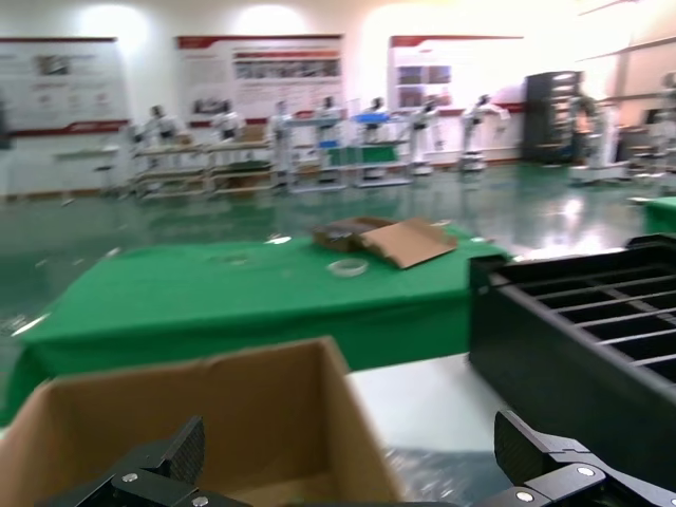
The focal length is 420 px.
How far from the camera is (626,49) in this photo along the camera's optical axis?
6028mm

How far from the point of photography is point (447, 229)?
53.99 inches

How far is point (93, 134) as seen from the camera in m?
6.129

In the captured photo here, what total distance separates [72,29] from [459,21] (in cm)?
614.4

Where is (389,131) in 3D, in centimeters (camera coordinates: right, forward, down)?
(91.9, 705.9, -204.3)

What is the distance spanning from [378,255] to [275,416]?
30.21 inches

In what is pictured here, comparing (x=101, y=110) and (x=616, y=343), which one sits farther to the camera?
(x=101, y=110)

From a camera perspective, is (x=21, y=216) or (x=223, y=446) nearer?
(x=223, y=446)

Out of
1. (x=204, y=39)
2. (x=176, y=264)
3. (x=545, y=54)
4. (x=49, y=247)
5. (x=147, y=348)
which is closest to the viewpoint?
(x=147, y=348)

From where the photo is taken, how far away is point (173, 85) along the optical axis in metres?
6.303

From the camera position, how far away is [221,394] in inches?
14.83

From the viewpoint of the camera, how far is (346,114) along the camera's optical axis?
703.2 centimetres

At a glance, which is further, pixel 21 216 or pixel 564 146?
pixel 564 146

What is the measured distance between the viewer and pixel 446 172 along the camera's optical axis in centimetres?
738.5

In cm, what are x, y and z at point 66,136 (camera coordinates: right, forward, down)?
(-397.2, 604.9, -169.2)

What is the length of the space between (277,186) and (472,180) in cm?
315.5

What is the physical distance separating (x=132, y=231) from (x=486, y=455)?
196.21 inches

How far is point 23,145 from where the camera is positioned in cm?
594.5

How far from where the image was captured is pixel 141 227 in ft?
16.025

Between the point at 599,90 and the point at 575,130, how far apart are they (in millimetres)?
769

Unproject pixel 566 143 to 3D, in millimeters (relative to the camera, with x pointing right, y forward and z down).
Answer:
(3734, 6633, -1749)

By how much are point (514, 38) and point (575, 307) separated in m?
8.502

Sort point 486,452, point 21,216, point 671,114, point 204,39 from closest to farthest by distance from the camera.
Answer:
point 486,452 < point 671,114 < point 21,216 < point 204,39
